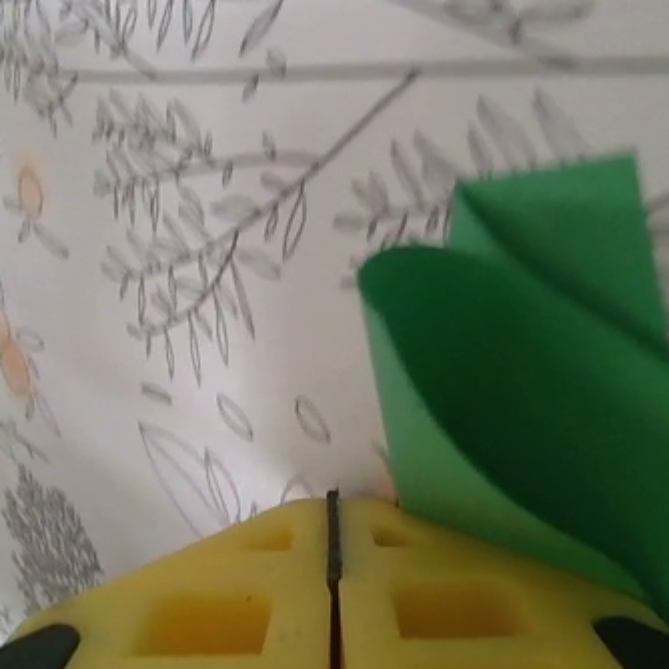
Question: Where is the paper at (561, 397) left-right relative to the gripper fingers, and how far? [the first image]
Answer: Right by 0.020m

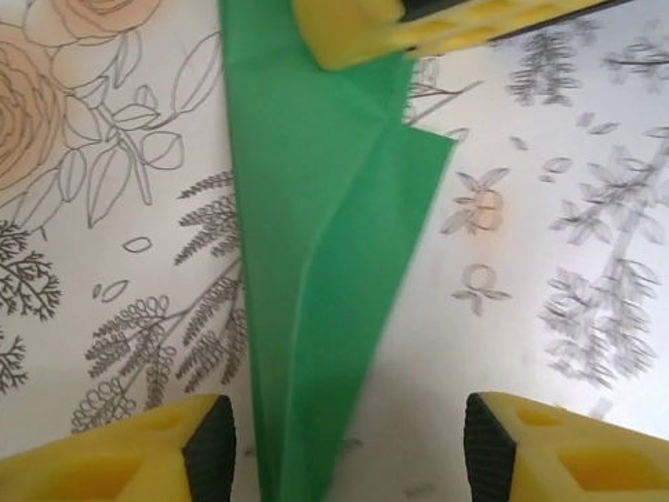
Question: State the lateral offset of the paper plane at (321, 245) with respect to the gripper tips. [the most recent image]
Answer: Left by 0.006m

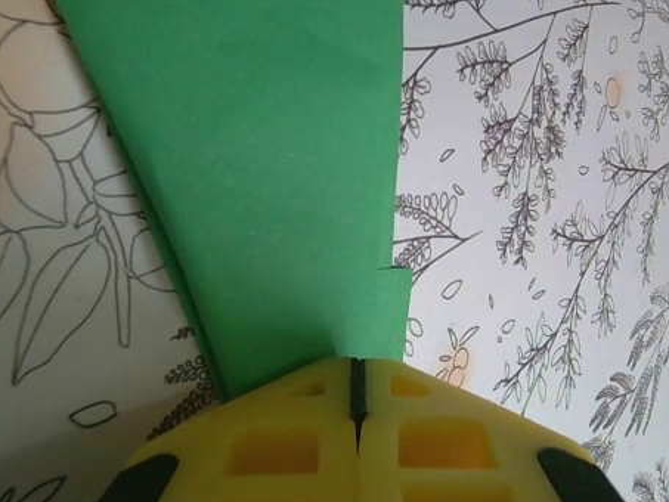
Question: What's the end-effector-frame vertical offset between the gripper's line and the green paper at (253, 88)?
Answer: Up by 0.047m

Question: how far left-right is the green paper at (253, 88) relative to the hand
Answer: Left by 0.015m

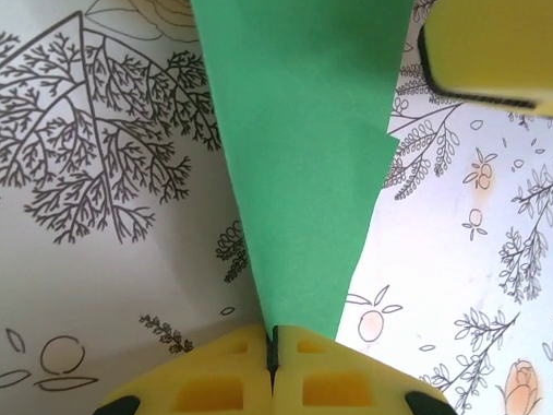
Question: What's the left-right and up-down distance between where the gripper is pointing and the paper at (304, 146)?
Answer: Right by 0.008m; up by 0.036m

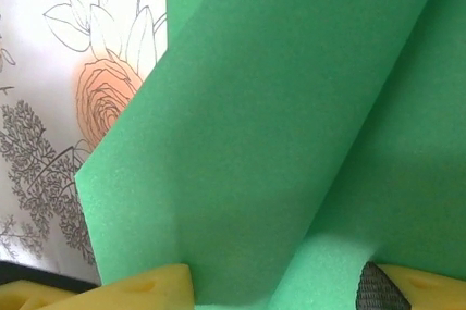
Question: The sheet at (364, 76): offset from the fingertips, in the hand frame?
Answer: Right by 0.013m; up by 0.048m; back by 0.001m

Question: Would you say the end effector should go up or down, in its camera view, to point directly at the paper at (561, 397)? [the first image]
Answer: Up

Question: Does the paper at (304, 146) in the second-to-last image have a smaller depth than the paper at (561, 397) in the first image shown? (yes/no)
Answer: No

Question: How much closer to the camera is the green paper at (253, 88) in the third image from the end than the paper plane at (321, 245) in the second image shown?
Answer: 0.027m

